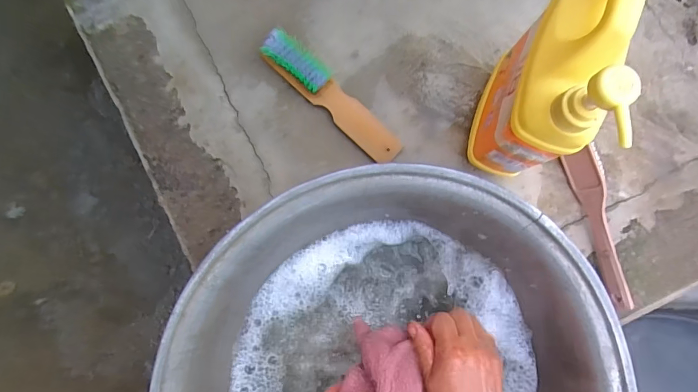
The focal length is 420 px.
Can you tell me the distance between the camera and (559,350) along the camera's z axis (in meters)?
0.41

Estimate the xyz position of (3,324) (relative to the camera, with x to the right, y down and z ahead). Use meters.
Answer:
(-0.685, 0.256, 0.830)

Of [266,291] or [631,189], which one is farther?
[631,189]

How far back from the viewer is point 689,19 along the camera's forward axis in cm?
53.2

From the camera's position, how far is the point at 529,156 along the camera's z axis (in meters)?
0.39

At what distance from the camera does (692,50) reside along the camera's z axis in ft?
1.73

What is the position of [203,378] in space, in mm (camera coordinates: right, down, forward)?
(-135, 169, 387)

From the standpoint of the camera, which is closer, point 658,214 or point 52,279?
point 658,214

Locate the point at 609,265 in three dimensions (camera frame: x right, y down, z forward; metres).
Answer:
(0.302, 0.081, 0.484)

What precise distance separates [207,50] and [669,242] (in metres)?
0.62

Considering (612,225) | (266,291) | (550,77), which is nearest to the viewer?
(550,77)

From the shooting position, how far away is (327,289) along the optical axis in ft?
1.53

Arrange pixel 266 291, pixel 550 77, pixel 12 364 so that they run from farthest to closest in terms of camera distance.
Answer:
pixel 12 364, pixel 266 291, pixel 550 77

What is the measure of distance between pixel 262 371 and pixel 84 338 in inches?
24.18

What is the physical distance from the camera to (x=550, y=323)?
412 millimetres

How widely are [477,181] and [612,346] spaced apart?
0.599 ft

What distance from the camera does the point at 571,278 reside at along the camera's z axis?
0.37 m

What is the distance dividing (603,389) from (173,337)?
1.229 feet

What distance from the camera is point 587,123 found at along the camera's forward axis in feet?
1.00

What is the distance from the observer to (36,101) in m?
0.92

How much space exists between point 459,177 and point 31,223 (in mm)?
911

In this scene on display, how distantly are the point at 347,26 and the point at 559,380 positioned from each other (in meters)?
0.47

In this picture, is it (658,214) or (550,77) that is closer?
(550,77)
